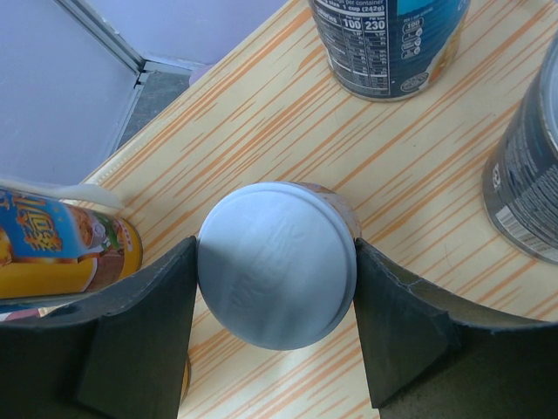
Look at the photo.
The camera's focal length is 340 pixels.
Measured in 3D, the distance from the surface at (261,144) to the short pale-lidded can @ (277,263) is 13.7 cm.
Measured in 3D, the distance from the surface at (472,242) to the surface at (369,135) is 9.1 cm.
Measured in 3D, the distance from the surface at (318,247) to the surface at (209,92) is 18.5 cm.
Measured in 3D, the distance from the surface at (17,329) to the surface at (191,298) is 8.6 cm.
